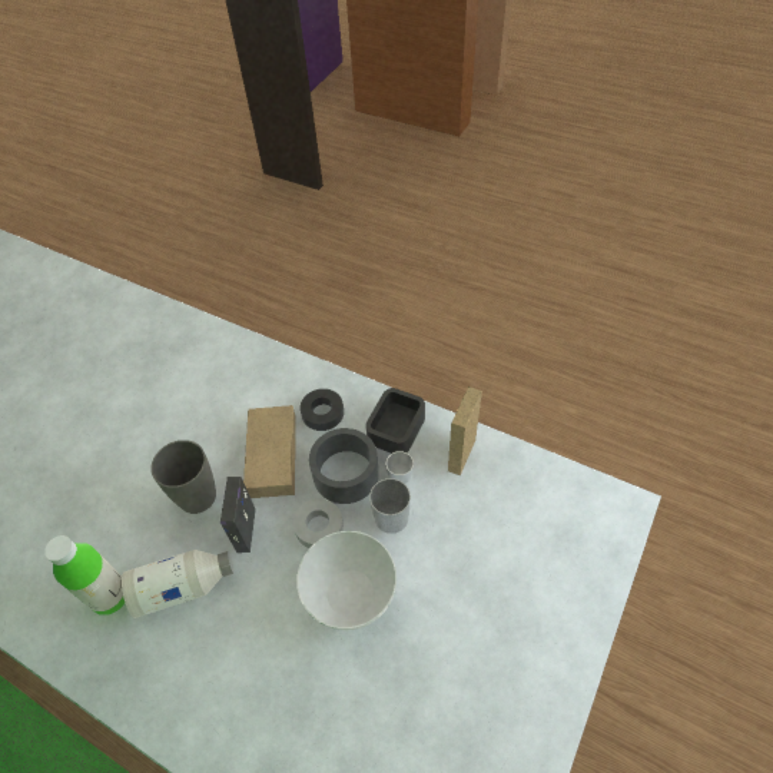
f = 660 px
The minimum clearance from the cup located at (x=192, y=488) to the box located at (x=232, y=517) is 3.6 centimeters.
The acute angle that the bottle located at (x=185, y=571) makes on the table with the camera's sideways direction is 19°.
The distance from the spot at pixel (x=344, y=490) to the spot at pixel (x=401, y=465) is 10.4 centimeters.
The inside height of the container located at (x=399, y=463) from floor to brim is 2.8 centimeters.
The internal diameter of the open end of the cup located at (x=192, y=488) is 6.8 centimeters.
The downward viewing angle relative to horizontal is 53°.
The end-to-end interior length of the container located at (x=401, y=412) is 7.3 centimeters.
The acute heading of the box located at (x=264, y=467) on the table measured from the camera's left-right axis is 86°.
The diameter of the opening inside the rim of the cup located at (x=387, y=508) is 5.0 centimeters.
